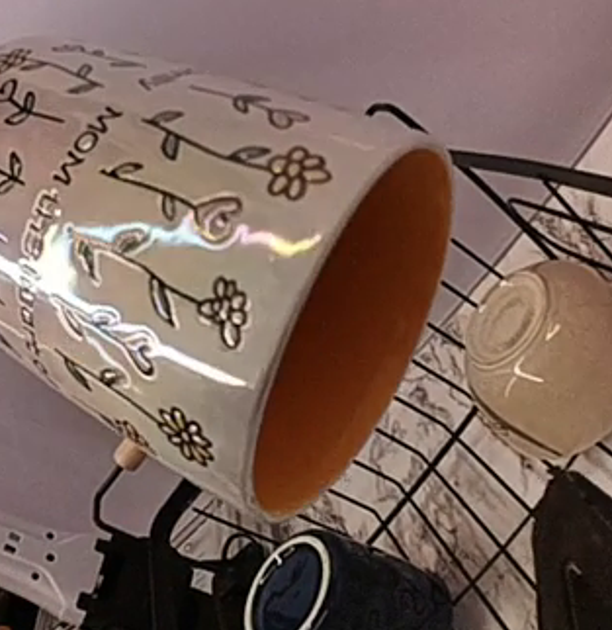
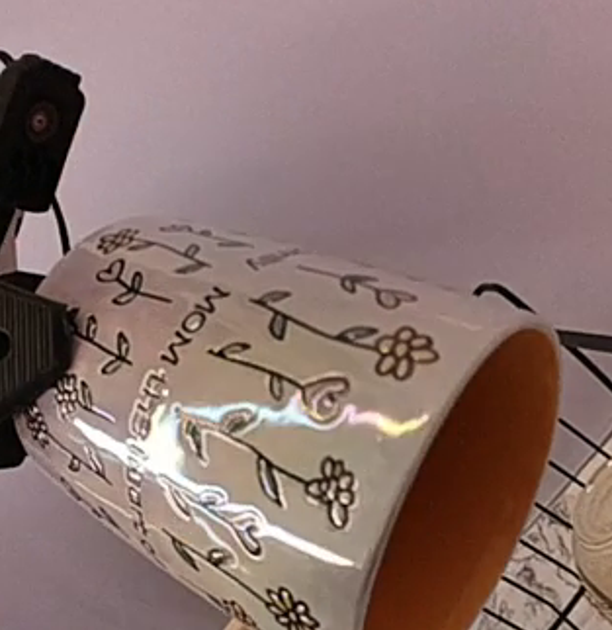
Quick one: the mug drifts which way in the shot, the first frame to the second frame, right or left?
right
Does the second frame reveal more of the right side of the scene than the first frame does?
no
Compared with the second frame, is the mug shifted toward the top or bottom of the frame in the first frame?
top
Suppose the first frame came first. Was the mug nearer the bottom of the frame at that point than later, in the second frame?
no
